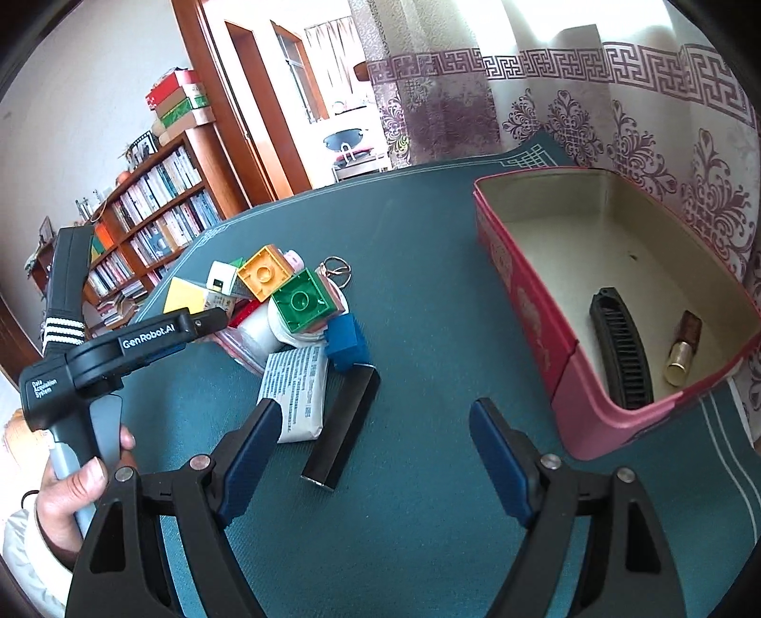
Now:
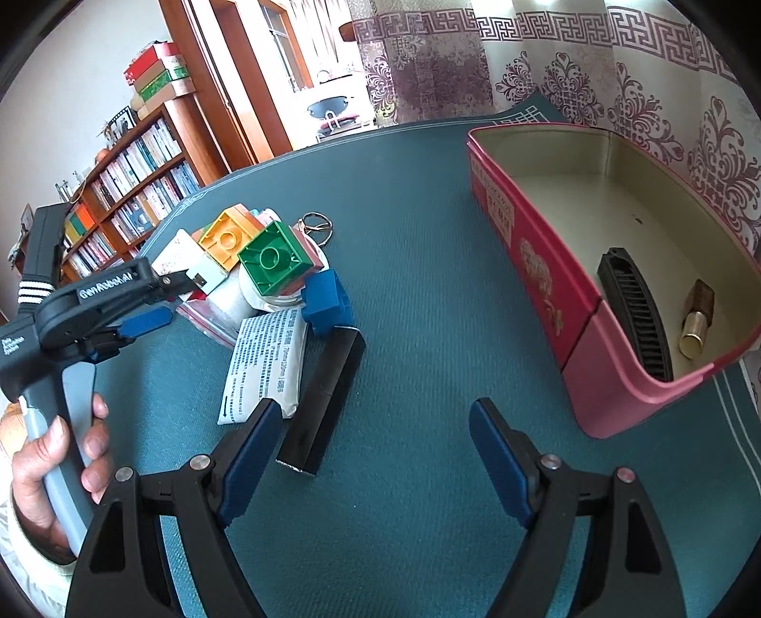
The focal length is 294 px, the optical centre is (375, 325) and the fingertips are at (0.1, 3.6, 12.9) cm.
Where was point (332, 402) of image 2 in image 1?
[351, 427]
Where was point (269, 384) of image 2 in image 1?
[297, 410]
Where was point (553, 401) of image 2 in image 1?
[543, 429]
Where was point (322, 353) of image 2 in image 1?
[342, 387]
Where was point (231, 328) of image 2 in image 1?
[260, 357]
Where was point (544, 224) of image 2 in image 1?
[534, 273]
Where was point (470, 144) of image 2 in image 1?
[475, 193]
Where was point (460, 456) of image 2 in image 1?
[461, 475]
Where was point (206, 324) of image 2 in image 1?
[237, 351]
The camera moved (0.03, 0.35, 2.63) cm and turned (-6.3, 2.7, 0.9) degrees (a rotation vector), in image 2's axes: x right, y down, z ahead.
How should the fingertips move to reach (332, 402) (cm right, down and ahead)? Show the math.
Match in image 1: (351, 427)
Lens distortion: small
Without the rotation = (351, 427) rotated by (6.3, -2.7, -0.9) degrees = (339, 393)
Shift in y = 393 − 402 = -9 px, too small to triangulate
Estimated depth ≈ 14.5 cm
Right of the camera = (x − centre x) × depth / focal length = (332 − 375) × 14.5 / 294 = -2.1 cm
Down from the camera = (y − centre y) × depth / focal length = (402 − 325) × 14.5 / 294 = 3.8 cm
Offset = (right, down, depth) − fingertips = (-2.1, 3.8, 14.5) − (0.1, 3.6, 12.9) = (-2.2, 0.2, 1.6) cm
Would closing now pinch that exact spot? maybe
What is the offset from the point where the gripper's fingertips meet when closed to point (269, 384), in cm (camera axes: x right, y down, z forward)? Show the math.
Match in image 1: (297, 410)
Lens distortion: too large to triangulate
Estimated depth ≈ 15.2 cm
Right of the camera ≈ -5.8 cm
Down from the camera ≈ 3.2 cm
Offset = (right, down, depth) − fingertips = (-5.8, 3.2, 15.2) − (0.1, 3.6, 12.9) = (-5.9, -0.4, 2.3) cm
Would closing now pinch that exact spot? no
